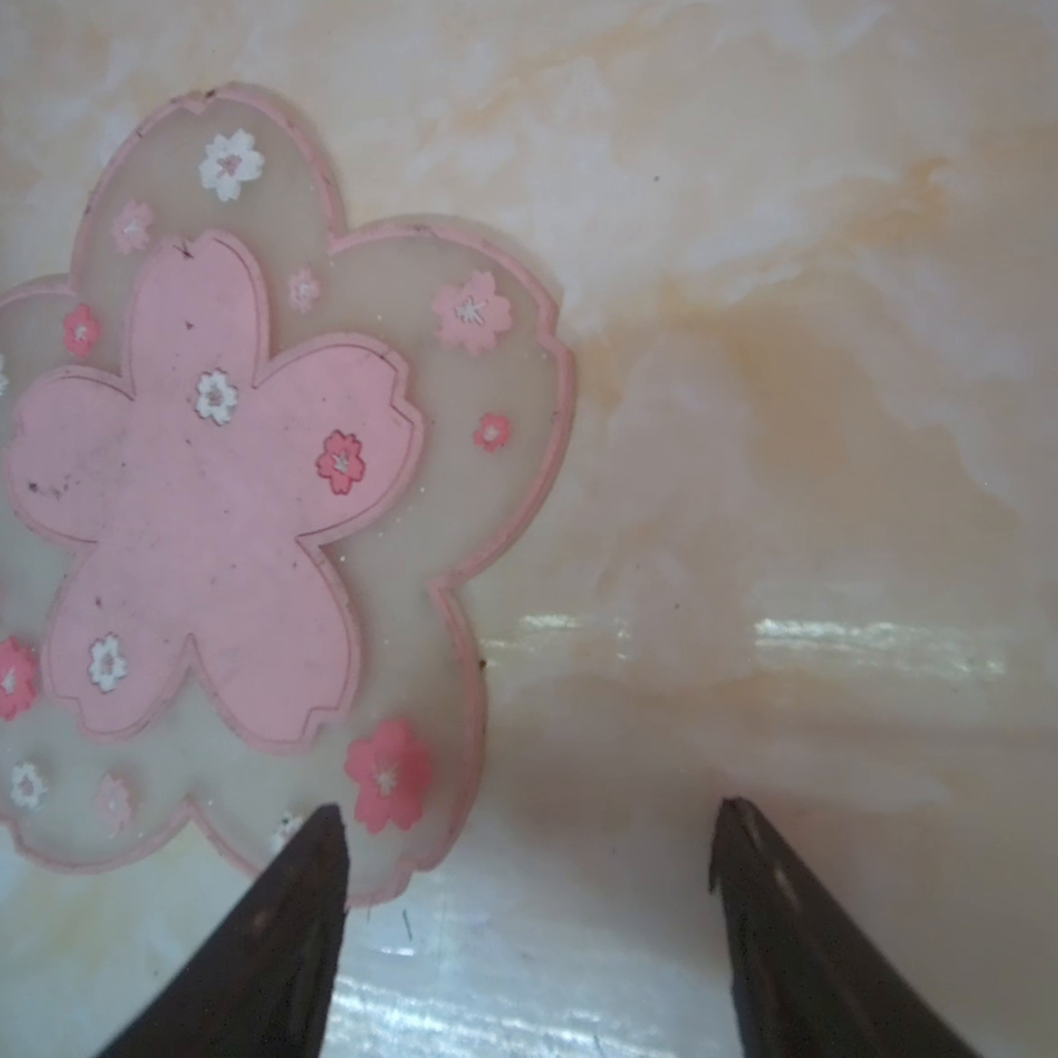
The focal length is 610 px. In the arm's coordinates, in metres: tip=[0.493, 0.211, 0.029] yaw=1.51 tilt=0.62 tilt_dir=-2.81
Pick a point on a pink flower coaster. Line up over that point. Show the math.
Pink flower coaster: pixel (222, 508)
Where the gripper would land: (539, 809)
Gap right in the picture: about -0.067 m
Gap up in the picture: about 0.050 m
Picture right, in the arm's axes = (cos(yaw), sin(yaw)) = (cos(1.51), sin(1.51)) = (0.061, 0.998)
Picture up, in the arm's axes = (-sin(yaw), cos(yaw)) = (-0.998, 0.061)
Move = gap right * picture right + gap up * picture up = -0.067 * (0.061, 0.998) + 0.050 * (-0.998, 0.061) = (-0.054, -0.064) m
Target = tip + move = (0.493, 0.211) + (-0.054, -0.064) = (0.439, 0.147) m
Length of the move = sqrt((-0.054)^2 + (-0.064)^2) = 0.084 m
Lined up before moving (within 0.02 m)? 0.084 >= 0.02, so no
